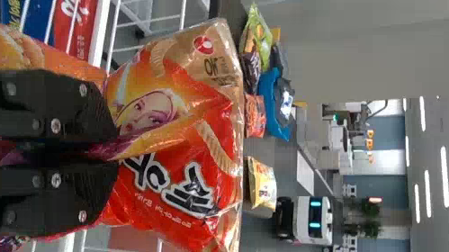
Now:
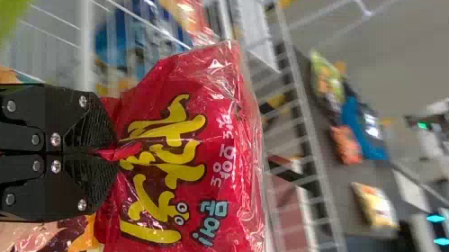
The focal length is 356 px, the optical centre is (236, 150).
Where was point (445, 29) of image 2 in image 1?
[384, 32]
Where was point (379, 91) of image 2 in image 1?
[305, 71]
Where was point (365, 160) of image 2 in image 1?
[267, 136]
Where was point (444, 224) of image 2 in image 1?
[319, 209]
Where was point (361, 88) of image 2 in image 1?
[286, 61]
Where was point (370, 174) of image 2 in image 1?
[268, 151]
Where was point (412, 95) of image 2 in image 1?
[333, 87]
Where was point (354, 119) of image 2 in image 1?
[270, 91]
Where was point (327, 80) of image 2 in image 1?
[256, 41]
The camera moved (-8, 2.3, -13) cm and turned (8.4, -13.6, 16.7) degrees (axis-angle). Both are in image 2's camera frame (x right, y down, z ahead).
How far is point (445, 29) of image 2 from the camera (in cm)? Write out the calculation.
In image 1: (384, 32)
Lens distortion: small
With the camera's turn undone = (384, 32) rotated by (-8.4, 13.6, -16.7) degrees = (446, 24)
Disparity in y = 24 - 29 = -5 px, too small to triangulate
Estimated depth ≈ 154.3 cm
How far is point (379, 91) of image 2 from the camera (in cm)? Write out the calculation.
In image 1: (305, 71)
Lens distortion: small
With the camera's turn undone = (305, 71) rotated by (-8.4, 13.6, -16.7) degrees = (374, 91)
Disparity in x = 374 - 379 = -5 px, too small to triangulate
Estimated depth ≈ 193.1 cm
